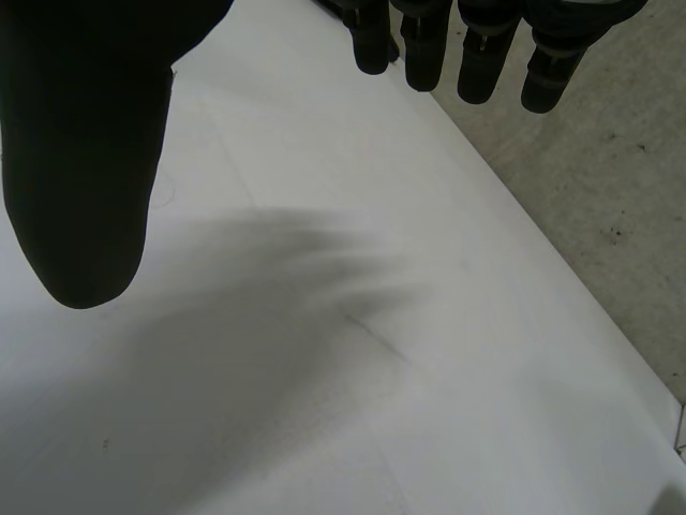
[request] Identify whichever of the spot at pixel (x=359, y=157) and the spot at pixel (x=485, y=158) lies farther from the camera.
[reply] spot at pixel (x=485, y=158)
[request] How far does the spot at pixel (x=461, y=473) lie from the point of view of this shot? Answer in millimetres. Digits only.
[reply] 203
[request] Is the spot at pixel (x=420, y=105) farther from the camera than the spot at pixel (x=164, y=395), or is it the other way around?
[reply] spot at pixel (x=420, y=105)
[request] From the camera's point of view, is the spot at pixel (x=219, y=93) or the spot at pixel (x=273, y=379) farther away?
[reply] spot at pixel (x=219, y=93)
